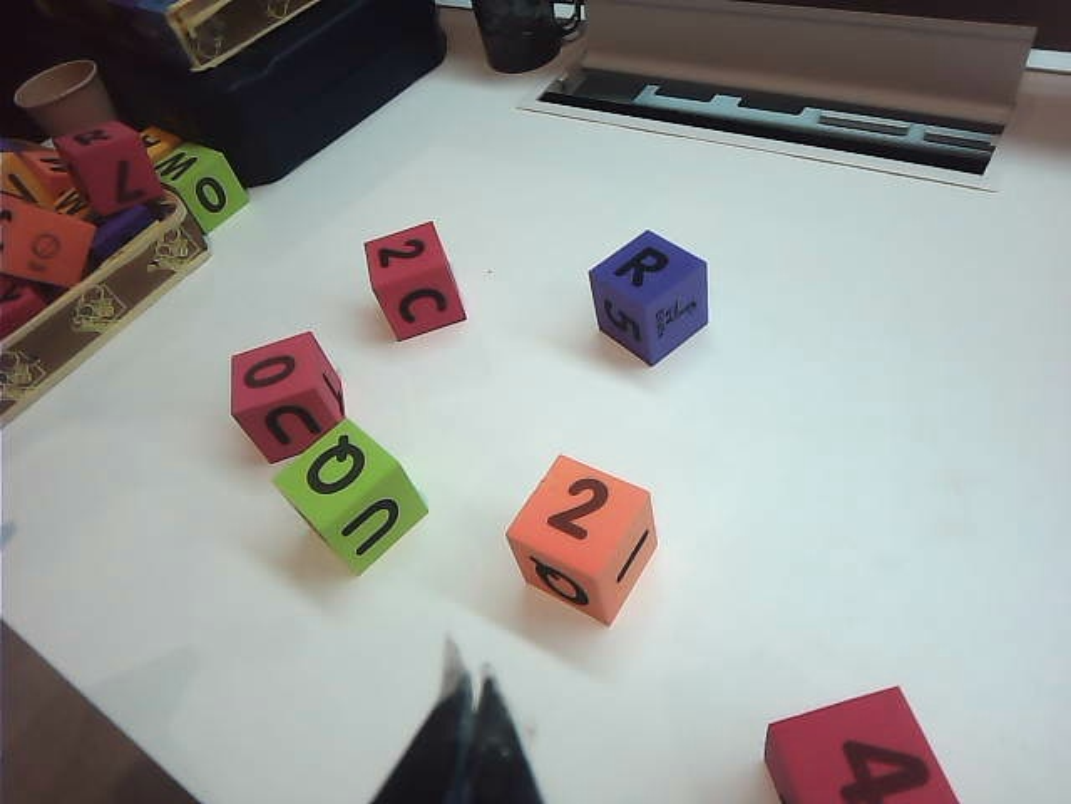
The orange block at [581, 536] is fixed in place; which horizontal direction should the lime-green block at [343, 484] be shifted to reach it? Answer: right
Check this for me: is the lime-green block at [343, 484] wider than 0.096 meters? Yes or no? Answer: no
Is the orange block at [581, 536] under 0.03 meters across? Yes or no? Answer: no
